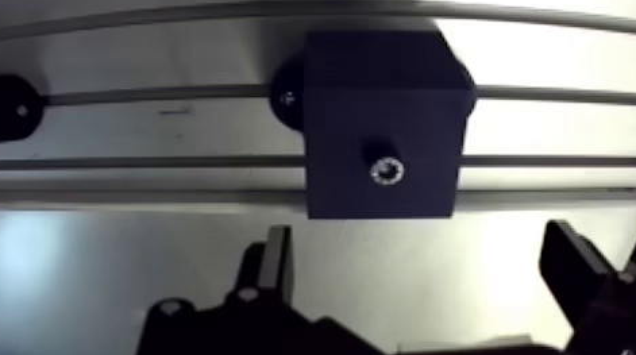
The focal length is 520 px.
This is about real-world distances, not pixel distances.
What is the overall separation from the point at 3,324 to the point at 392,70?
1.498 ft

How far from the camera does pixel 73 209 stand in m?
0.340

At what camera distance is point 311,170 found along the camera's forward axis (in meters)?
0.245

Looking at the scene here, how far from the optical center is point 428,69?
23.3 centimetres

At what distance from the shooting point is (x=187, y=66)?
0.949 feet

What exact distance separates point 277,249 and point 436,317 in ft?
0.969

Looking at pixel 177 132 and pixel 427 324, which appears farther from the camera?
pixel 427 324

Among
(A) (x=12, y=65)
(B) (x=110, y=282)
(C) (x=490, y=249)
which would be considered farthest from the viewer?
(B) (x=110, y=282)

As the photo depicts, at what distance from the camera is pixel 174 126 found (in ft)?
1.030

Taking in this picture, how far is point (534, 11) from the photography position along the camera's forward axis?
0.882ft

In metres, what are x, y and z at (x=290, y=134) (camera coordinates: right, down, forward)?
(-0.016, -0.026, 0.316)

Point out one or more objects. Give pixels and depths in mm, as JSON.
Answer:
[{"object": "dark blue cube-shaped block", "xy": [380, 134], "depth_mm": 233}]

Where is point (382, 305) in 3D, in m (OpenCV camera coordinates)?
(0.051, 0.101, 0.398)

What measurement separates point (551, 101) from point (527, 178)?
60mm

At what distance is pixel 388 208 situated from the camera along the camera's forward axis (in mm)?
258

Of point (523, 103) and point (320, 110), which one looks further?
point (523, 103)

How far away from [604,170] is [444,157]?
167 millimetres

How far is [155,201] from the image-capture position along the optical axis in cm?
34.3
